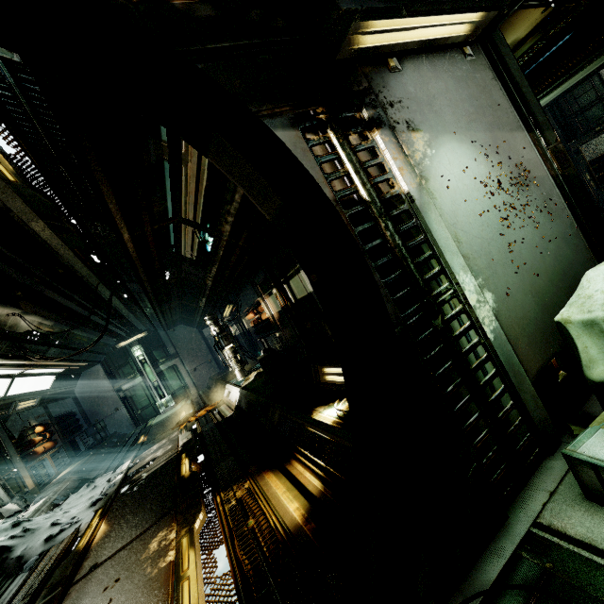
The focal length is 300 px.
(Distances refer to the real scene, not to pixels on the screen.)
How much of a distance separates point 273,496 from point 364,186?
11.0ft

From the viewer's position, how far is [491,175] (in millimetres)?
2514

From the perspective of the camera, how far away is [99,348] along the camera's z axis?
15125mm

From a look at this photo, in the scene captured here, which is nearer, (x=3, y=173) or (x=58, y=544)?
(x=3, y=173)

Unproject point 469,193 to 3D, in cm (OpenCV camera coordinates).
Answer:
(131, -85, 237)

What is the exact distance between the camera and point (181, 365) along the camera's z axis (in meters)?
17.8

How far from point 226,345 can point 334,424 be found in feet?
22.4

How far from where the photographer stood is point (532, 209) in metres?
2.63

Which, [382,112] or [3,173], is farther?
[3,173]

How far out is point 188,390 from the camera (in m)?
17.7

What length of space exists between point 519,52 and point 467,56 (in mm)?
3369

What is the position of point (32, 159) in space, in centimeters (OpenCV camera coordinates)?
(-274, -145, 307)

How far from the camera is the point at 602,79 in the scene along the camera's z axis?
9406mm

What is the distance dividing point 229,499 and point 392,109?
179 inches

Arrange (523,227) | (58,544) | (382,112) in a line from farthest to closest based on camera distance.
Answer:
(58,544) > (523,227) > (382,112)

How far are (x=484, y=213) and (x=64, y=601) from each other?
6109 millimetres

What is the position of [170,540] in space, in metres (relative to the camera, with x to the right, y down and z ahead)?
(-1.59, 2.88, 3.65)

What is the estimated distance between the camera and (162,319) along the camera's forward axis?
13.6 meters

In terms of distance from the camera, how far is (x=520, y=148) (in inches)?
108

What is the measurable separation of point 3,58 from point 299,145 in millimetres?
2159

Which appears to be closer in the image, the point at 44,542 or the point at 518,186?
the point at 518,186

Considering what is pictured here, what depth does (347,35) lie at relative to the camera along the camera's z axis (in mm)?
2020

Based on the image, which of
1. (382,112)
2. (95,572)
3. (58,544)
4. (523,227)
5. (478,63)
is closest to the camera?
(382,112)
